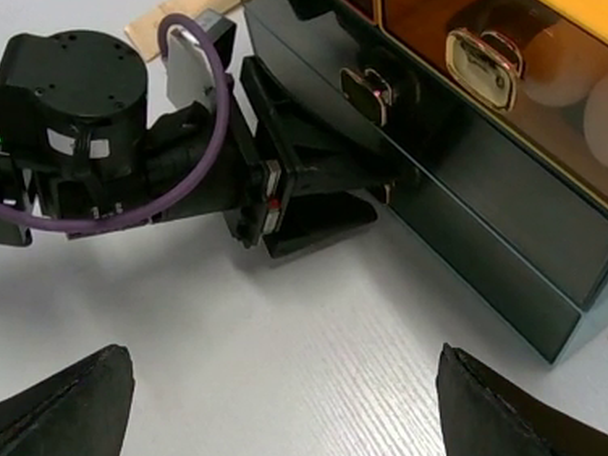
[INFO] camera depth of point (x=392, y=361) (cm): 40.4
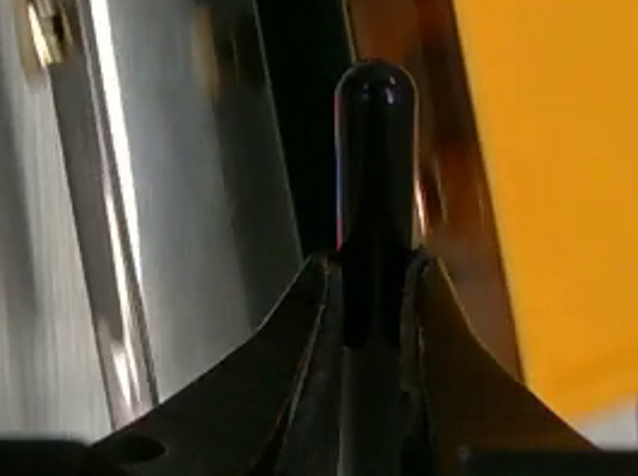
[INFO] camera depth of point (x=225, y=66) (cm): 49.1
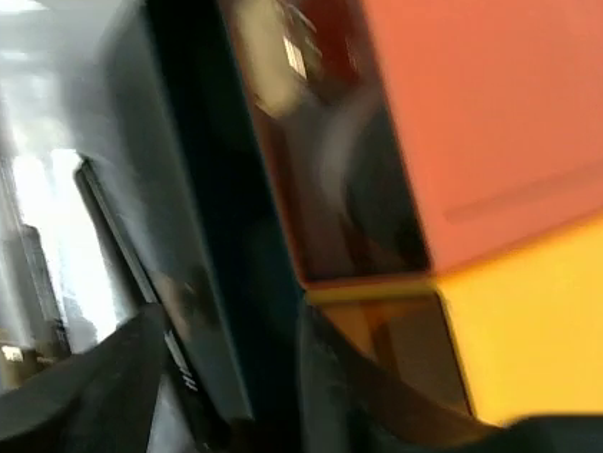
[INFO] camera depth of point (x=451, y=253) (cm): 16.5
